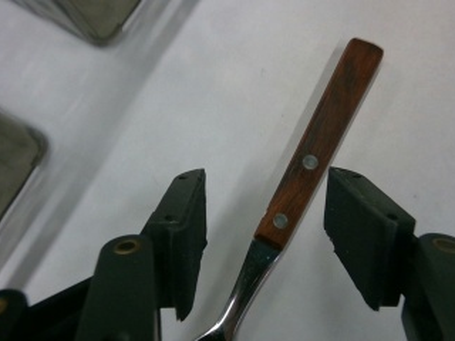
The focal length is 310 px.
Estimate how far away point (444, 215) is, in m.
0.129
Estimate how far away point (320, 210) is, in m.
0.131
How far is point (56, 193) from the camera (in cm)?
13.6
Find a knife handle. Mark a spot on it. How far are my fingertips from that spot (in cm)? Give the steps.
Where the fingertips would meet: pixel (269, 188), depth ≈ 11.2 cm
Knife handle: pixel (356, 70), depth ≈ 13.2 cm
Forward = object depth - fingertip depth = 13.2 - 11.2 = 2.0 cm
Right of the fingertips ≈ 3.9 cm
Down from the fingertips ≈ -5.0 cm
Straight-line distance = sqrt(forward^2 + right^2 + down^2) = sqrt(2.0^2 + 3.9^2 + (-5.0)^2) = 6.6 cm
